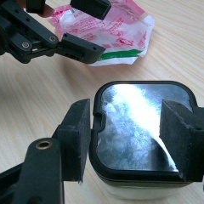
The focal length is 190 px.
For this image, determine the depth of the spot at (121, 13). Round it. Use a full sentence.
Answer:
The spot at (121, 13) has a depth from the camera of 29cm.
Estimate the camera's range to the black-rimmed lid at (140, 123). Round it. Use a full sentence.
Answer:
The black-rimmed lid at (140, 123) appears at a camera distance of 13cm.
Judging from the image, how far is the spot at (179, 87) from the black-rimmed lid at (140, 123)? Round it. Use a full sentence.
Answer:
Between the spot at (179, 87) and the black-rimmed lid at (140, 123), the distance is 4cm.
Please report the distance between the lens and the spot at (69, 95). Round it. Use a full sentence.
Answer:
The range from the camera to the spot at (69, 95) is 25cm.
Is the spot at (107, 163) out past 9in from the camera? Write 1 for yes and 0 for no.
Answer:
0
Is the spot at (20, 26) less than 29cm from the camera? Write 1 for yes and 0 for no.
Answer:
1
